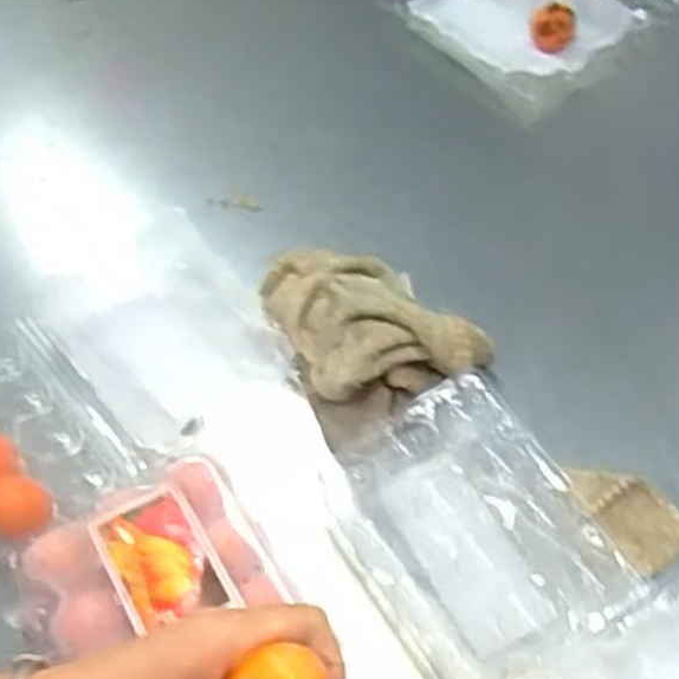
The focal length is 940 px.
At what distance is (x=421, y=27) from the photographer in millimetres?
1031

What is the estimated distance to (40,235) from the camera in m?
0.884

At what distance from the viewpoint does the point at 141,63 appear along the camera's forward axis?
1041 millimetres

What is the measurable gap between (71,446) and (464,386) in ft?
0.995

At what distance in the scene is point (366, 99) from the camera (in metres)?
0.968

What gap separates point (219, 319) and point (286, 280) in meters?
0.066

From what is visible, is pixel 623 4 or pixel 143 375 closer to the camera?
pixel 143 375

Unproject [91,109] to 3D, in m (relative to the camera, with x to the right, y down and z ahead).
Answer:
(-0.254, -0.235, 1.003)

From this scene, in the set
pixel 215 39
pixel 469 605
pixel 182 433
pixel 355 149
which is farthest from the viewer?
pixel 215 39

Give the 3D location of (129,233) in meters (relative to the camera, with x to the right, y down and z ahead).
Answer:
(-0.183, -0.092, 0.845)

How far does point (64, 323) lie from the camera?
0.801 m

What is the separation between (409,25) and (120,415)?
55.2 centimetres

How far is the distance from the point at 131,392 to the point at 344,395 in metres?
0.173

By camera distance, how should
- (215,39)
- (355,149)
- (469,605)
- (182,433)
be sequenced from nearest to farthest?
(469,605), (182,433), (355,149), (215,39)

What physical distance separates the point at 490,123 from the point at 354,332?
1.187ft

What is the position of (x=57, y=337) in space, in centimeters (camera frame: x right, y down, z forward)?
(-22.9, 0.0, 78.0)

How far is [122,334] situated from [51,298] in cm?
9.5

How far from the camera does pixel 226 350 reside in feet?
2.526

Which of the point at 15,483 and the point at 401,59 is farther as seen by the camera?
the point at 401,59

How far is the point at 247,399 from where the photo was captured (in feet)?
2.481

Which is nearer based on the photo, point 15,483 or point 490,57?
point 15,483

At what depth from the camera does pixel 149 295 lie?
0.788 metres

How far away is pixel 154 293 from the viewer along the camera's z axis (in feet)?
2.587
